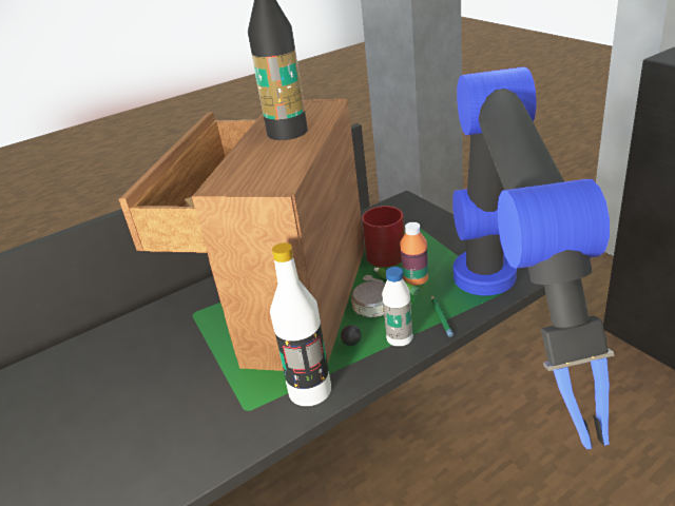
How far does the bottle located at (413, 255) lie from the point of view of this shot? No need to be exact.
1.3 meters or so.
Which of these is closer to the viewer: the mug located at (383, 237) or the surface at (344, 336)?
Going with the surface at (344, 336).
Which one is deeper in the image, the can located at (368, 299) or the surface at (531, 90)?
The can located at (368, 299) is further away.
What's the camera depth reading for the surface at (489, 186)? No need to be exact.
I'd say 1.1 meters.
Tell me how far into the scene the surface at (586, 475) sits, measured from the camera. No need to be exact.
Roughly 1.9 meters.
